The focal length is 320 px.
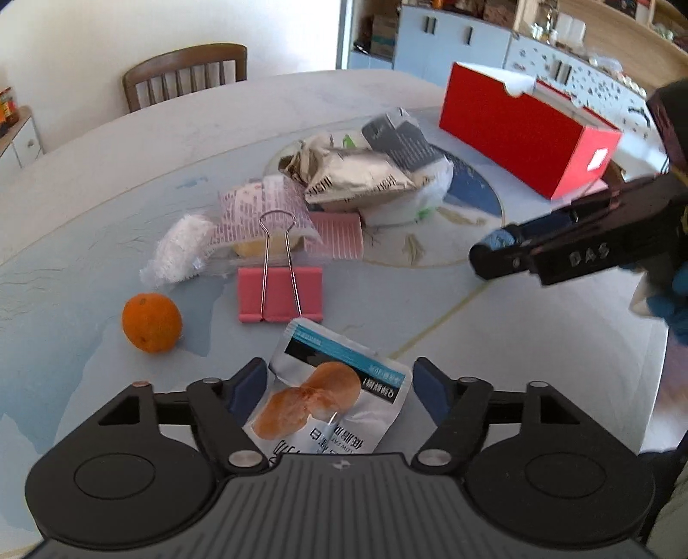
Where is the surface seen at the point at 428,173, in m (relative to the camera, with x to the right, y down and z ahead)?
(0.068, -0.087, 0.228)

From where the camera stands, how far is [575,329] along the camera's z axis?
0.202 metres

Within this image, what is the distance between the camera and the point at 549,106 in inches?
10.33

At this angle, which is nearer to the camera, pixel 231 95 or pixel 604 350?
pixel 604 350

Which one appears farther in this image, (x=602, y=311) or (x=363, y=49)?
(x=363, y=49)

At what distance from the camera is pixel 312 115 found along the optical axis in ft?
1.342

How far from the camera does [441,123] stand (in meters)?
0.410

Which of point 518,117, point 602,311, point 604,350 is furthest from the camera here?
point 518,117

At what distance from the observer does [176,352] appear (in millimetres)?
172

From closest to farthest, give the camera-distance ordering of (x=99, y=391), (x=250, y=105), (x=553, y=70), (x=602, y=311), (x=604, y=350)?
1. (x=99, y=391)
2. (x=604, y=350)
3. (x=602, y=311)
4. (x=250, y=105)
5. (x=553, y=70)

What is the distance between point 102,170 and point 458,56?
241.6 cm

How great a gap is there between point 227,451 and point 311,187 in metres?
0.175

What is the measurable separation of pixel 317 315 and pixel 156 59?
3.757 ft

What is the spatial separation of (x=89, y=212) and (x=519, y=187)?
1.579ft

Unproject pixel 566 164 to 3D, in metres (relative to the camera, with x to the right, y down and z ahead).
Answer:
(0.256, -0.140, 0.280)

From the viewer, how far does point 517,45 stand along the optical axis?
138.8 centimetres

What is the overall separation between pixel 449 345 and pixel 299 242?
0.113 metres

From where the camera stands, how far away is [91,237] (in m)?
0.232

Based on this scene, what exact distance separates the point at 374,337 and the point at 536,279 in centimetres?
15.4

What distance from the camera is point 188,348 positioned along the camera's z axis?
175mm

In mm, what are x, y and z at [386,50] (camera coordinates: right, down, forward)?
(408, -2079, 2253)

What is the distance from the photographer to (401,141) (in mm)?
241

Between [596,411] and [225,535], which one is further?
[596,411]
